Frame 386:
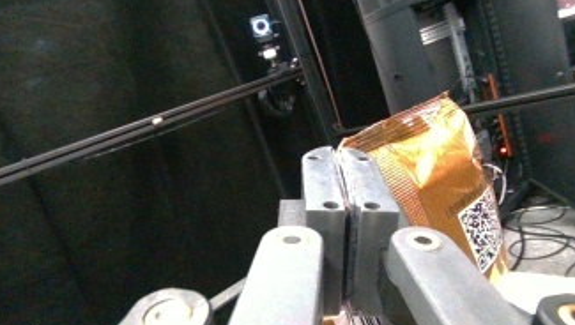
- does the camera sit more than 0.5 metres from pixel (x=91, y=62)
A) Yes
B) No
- A)
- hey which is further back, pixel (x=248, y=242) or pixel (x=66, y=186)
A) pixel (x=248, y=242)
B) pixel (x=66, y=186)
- A)
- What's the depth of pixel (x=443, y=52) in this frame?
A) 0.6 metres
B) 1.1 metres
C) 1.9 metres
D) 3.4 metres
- C)
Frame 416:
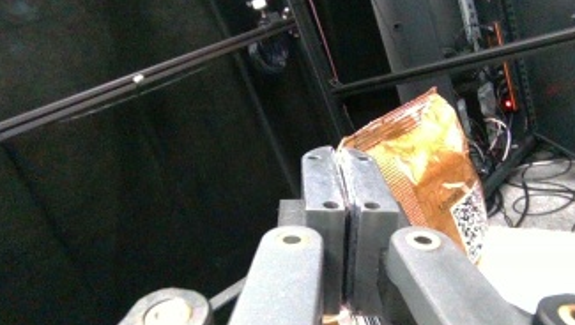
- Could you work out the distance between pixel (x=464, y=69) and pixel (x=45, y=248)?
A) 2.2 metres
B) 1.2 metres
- B)
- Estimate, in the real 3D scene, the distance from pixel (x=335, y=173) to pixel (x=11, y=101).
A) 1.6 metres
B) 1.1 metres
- B)
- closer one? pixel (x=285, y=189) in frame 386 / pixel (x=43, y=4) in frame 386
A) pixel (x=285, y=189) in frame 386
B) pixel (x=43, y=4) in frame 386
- B)
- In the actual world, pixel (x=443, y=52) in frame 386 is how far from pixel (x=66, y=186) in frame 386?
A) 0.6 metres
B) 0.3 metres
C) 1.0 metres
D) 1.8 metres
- D)
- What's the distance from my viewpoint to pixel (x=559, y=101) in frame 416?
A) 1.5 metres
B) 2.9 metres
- A)
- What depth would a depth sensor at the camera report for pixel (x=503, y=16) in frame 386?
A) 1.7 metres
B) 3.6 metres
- A)
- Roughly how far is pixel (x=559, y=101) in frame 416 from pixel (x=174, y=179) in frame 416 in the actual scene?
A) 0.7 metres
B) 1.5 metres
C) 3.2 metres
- B)
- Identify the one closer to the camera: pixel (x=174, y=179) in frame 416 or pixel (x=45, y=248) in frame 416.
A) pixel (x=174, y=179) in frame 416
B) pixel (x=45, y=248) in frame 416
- B)
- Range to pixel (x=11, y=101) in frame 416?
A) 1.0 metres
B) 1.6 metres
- A)
